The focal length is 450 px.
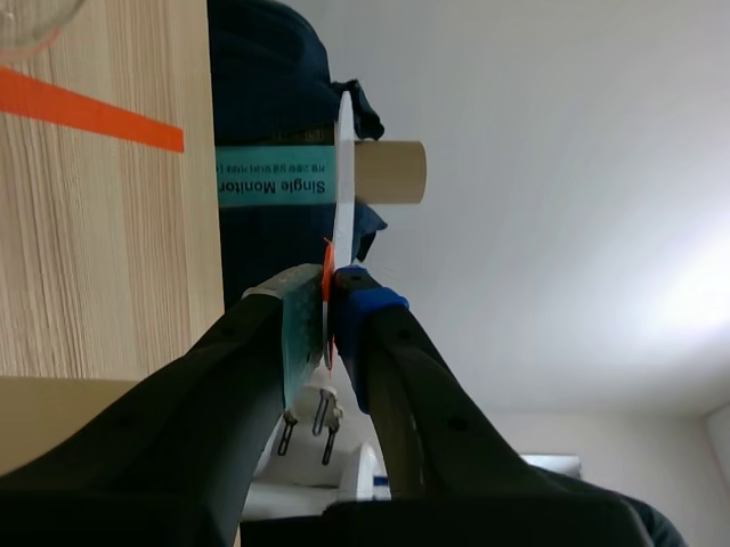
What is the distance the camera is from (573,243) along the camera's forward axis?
49.97 inches

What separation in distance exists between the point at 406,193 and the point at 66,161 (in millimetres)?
385

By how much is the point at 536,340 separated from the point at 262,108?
5.023ft

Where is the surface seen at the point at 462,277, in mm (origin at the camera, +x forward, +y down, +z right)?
(1430, 21, 289)

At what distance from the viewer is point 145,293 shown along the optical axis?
311mm

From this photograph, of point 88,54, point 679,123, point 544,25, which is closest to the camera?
point 88,54

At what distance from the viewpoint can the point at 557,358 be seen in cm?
183.4

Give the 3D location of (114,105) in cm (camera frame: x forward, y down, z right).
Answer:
(27.7, -10.4, -16.2)

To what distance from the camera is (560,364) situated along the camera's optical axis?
187.1 cm

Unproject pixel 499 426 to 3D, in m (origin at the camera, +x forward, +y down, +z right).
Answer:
(2.372, 0.833, 0.678)

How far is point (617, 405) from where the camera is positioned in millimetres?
2176

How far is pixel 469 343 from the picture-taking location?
1.778 metres

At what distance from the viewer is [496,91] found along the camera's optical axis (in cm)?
91.9

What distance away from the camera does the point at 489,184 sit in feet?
3.655

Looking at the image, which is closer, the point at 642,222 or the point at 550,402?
the point at 642,222

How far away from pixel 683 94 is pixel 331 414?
1.847 metres

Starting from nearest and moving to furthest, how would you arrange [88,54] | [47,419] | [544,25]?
[47,419] → [88,54] → [544,25]

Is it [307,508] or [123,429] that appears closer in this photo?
[123,429]

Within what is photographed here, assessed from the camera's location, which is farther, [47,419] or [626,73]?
[626,73]

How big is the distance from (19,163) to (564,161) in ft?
3.483

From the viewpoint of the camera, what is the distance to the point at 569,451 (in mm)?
2256

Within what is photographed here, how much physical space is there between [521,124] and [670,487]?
207.0 cm

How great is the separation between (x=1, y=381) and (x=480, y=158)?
1.017m
